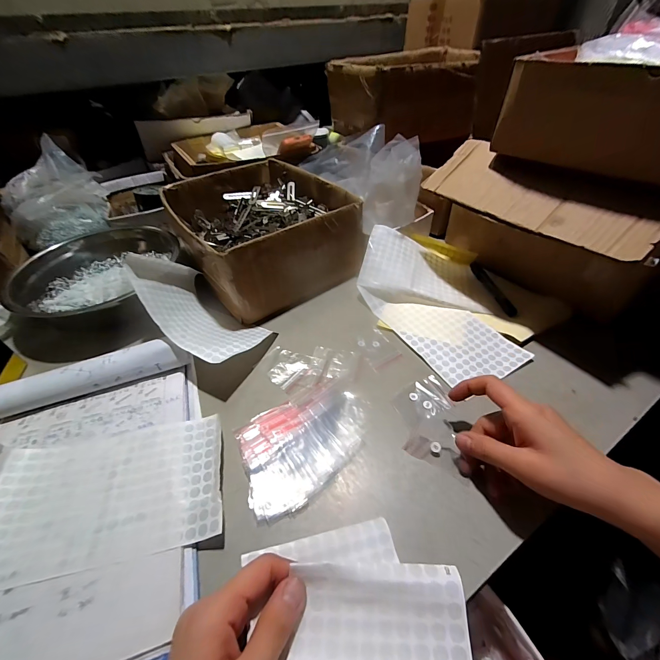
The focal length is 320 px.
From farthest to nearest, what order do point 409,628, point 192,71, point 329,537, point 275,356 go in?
1. point 192,71
2. point 275,356
3. point 329,537
4. point 409,628

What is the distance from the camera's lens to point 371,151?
23.11 inches

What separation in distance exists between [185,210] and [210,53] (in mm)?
412

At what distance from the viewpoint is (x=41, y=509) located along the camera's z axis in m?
0.301

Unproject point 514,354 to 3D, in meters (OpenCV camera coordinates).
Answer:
(0.248, 0.033, 0.423)

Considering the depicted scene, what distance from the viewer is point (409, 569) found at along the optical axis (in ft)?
0.765

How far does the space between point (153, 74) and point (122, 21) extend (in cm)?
10.3

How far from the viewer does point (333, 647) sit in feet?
0.696

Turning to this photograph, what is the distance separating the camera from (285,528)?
0.293 metres

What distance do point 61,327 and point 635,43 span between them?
0.769 meters

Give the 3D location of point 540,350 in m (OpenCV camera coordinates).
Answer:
(0.285, 0.028, 0.426)

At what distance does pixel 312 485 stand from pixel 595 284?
17.91 inches

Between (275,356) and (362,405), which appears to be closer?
(362,405)

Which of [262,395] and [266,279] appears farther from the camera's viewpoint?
[266,279]

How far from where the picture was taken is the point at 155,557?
0.269m

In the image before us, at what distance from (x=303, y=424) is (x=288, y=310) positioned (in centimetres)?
21.2

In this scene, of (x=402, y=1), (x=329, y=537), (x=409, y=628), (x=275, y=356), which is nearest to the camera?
(x=409, y=628)

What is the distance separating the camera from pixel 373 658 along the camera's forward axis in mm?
209

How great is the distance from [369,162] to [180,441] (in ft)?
1.778

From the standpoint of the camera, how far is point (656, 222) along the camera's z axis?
0.324 meters

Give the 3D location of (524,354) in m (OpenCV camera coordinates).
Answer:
(0.259, 0.032, 0.419)

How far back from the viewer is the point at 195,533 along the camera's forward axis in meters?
0.280

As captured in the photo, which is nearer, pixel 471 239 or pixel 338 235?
pixel 338 235
